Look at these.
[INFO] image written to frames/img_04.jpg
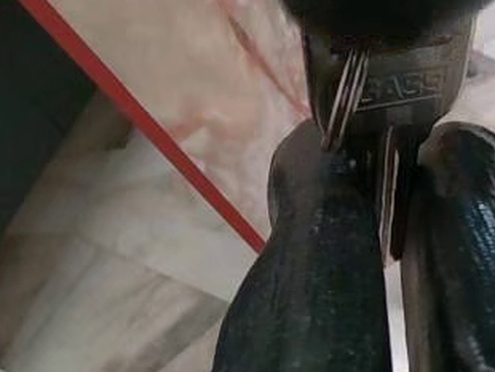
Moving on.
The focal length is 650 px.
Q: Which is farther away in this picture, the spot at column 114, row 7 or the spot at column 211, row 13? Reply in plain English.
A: The farther one is the spot at column 211, row 13.
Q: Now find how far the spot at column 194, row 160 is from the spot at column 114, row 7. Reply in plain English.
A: It comes to 12.3 cm.
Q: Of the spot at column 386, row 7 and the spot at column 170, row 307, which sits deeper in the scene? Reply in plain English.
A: The spot at column 170, row 307, I'd say.
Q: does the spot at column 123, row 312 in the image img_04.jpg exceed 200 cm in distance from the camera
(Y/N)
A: N.
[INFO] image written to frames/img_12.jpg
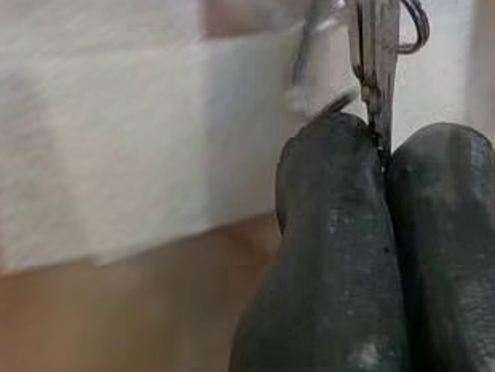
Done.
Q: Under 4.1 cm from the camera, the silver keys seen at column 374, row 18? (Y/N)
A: N.
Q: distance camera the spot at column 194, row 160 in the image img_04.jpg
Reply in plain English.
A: Maybe 48.8 cm.
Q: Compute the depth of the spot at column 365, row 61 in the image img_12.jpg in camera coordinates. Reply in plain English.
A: I'd estimate 9.8 cm.
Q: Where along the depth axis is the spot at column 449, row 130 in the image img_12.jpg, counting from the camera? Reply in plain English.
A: Around 9.5 cm.
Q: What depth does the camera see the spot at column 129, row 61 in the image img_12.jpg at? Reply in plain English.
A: Estimated at 9.4 cm.
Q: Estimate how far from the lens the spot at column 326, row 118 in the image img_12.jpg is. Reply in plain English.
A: It's 10.4 cm away.
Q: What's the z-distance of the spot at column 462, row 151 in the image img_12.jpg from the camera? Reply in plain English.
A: About 8.8 cm.
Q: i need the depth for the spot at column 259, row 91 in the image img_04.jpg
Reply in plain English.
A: It's about 57.7 cm away.
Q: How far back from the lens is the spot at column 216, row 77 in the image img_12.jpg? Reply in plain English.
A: Approximately 10.2 cm.
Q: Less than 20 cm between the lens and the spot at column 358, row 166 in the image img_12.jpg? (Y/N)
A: Y.
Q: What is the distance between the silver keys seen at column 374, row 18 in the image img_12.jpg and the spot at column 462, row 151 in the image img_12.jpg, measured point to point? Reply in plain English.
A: Best guess: 2.5 cm.
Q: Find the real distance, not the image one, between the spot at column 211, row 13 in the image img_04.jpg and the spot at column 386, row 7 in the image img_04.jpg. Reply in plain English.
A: About 47.5 cm, straight-line.
